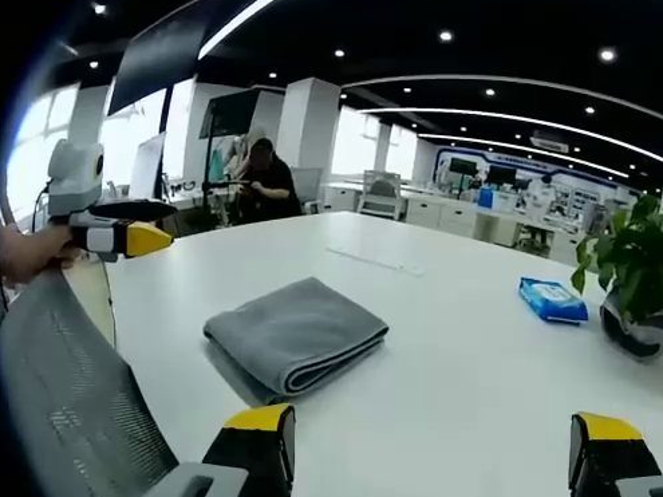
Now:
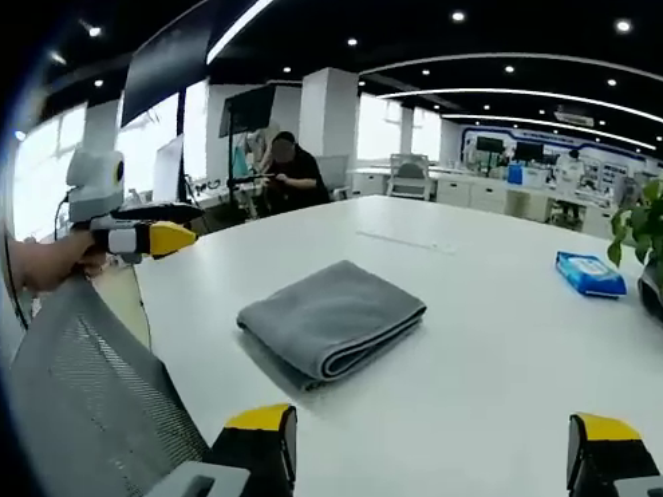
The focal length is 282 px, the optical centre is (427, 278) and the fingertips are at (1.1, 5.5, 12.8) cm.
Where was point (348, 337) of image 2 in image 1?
[312, 354]
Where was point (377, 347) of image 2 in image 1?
[339, 365]
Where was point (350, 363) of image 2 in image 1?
[312, 380]
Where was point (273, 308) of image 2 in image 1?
[240, 320]
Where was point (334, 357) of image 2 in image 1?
[297, 372]
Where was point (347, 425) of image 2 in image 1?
[311, 440]
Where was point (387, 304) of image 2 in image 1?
[351, 323]
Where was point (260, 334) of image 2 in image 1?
[226, 345]
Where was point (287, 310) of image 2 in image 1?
[254, 322]
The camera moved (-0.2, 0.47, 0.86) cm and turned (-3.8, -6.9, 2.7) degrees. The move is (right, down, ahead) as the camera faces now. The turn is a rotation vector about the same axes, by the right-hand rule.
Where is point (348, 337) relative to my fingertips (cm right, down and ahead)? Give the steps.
Same point in image 1: (312, 354)
Lens distortion: small
Corrected for the turn = (312, 354) rotated by (3.8, 6.9, -2.7) degrees = (354, 336)
Disparity in x = 354 - 348 = 6 px, too small to triangulate
Depth ≈ 26.9 cm
Right of the camera ≈ -7.9 cm
Down from the camera ≈ 5.9 cm
From the fingertips = (right, down, depth) - fingertips = (-7.9, 5.9, 26.9) - (1.1, 5.5, 12.8) = (-9.0, 0.4, 14.1) cm
If I closed now, would that point be between the fingertips? no
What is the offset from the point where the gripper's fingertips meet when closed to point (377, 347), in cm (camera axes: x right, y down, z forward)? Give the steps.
Same point in image 1: (339, 365)
Lens distortion: small
Corrected for the turn = (339, 365) rotated by (3.8, 6.9, -2.7) degrees = (380, 346)
Disparity in x = 380 - 377 = 3 px, too small to triangulate
Depth ≈ 29.7 cm
Right of the camera ≈ -5.5 cm
Down from the camera ≈ 7.5 cm
From the fingertips = (right, down, depth) - fingertips = (-5.5, 7.5, 29.7) - (1.1, 5.5, 12.8) = (-6.6, 2.0, 16.9) cm
If I closed now, would that point be between the fingertips? no
